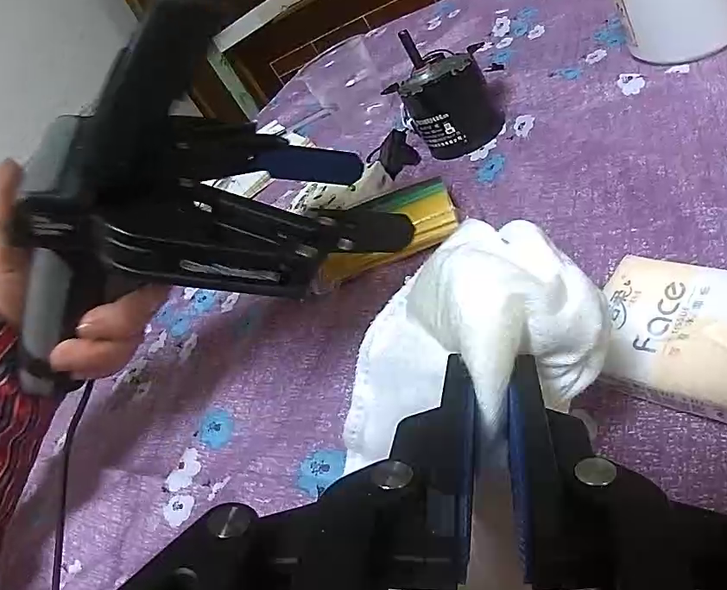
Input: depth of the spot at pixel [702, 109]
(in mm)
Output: 229mm
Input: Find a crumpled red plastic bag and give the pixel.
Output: crumpled red plastic bag not visible
